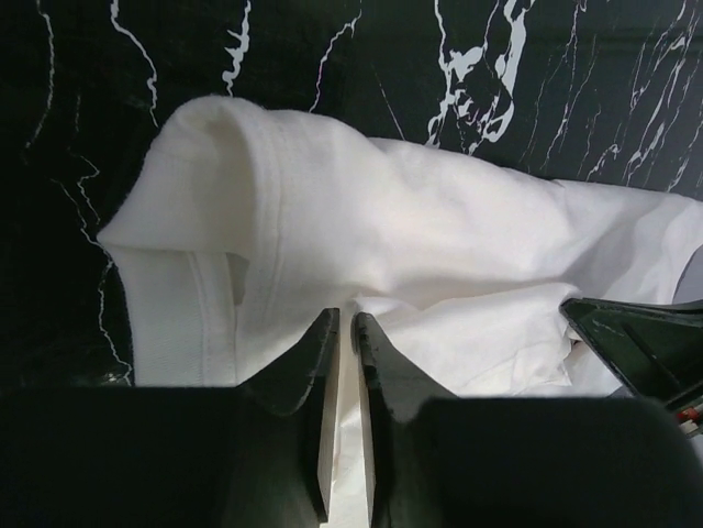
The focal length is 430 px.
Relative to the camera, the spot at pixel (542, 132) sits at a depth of 0.21 meters.
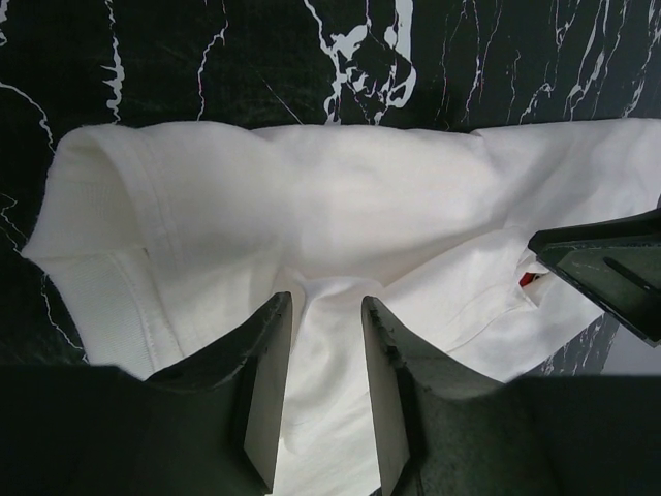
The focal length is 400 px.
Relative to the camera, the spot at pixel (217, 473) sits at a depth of 0.06 meters.
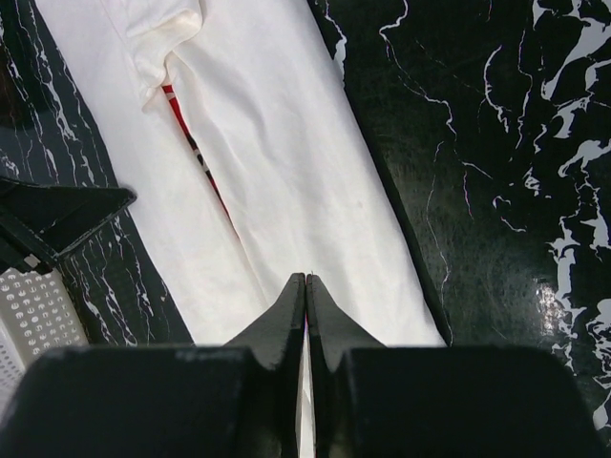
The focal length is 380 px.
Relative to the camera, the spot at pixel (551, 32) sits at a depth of 0.17 meters.
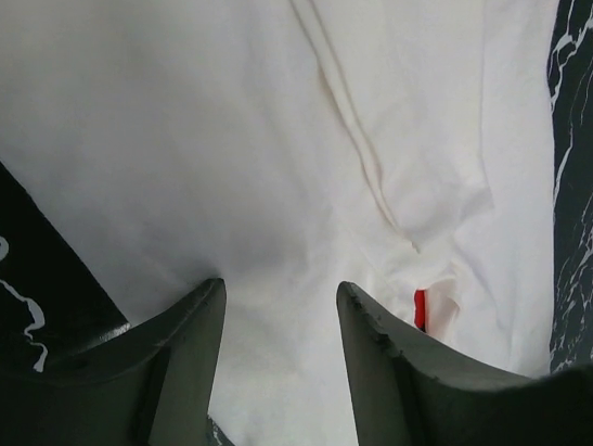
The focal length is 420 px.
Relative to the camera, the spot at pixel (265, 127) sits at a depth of 0.15 meters.
